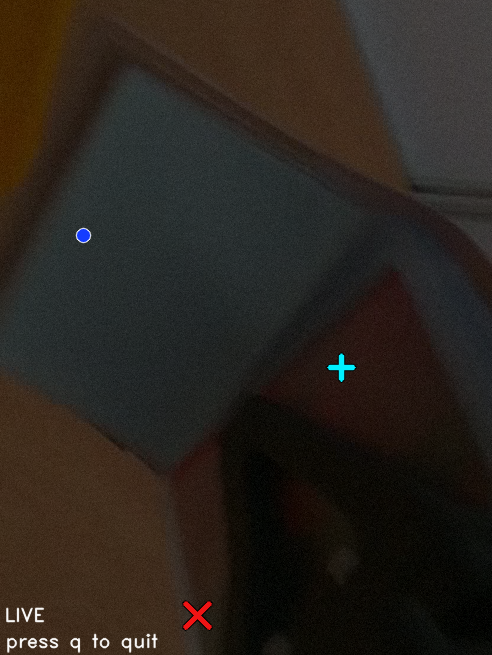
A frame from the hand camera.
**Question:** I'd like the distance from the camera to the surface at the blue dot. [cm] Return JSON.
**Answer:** {"estimate_cm": 21.2}

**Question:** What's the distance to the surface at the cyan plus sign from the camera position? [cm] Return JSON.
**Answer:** {"estimate_cm": 19.5}

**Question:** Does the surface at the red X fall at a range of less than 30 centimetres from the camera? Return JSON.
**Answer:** {"estimate": true}

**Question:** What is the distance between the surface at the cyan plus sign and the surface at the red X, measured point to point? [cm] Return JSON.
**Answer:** {"estimate_cm": 5.9}

